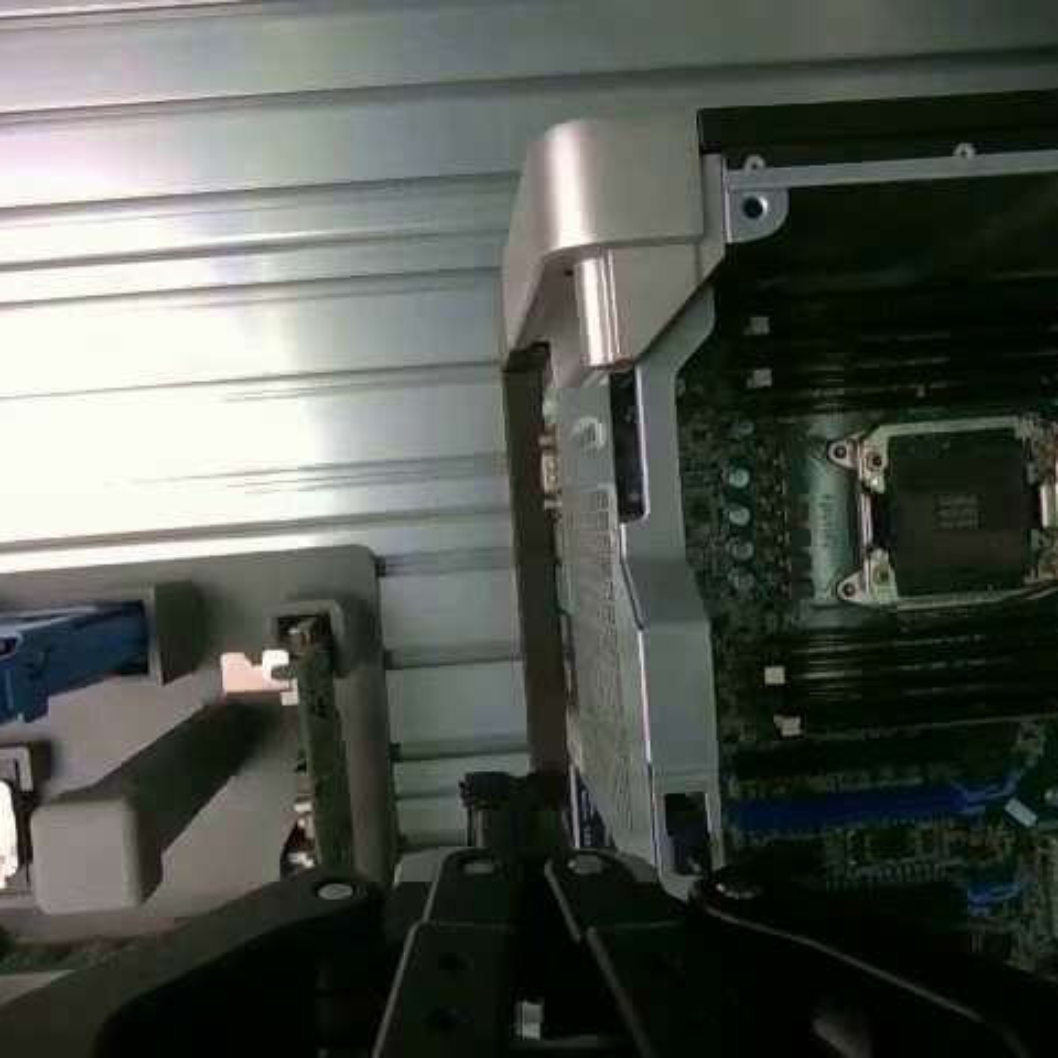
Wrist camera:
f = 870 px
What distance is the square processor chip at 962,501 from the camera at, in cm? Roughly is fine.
35
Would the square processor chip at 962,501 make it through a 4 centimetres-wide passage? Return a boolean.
False
